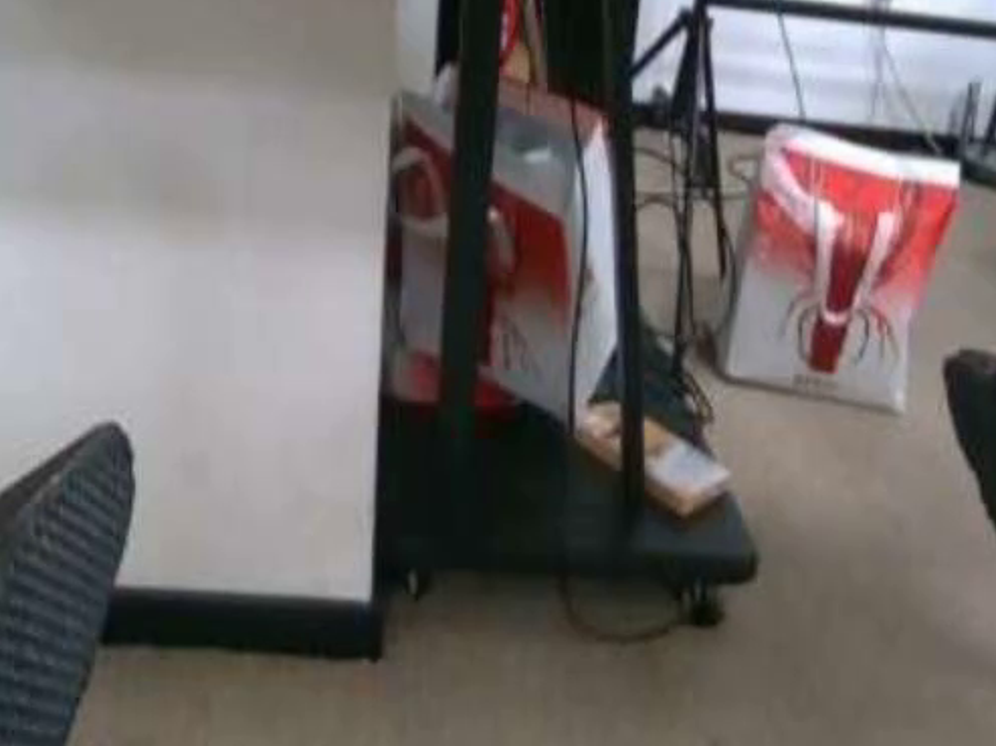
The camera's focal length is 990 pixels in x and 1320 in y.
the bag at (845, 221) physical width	0.27 metres
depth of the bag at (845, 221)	1.48 metres
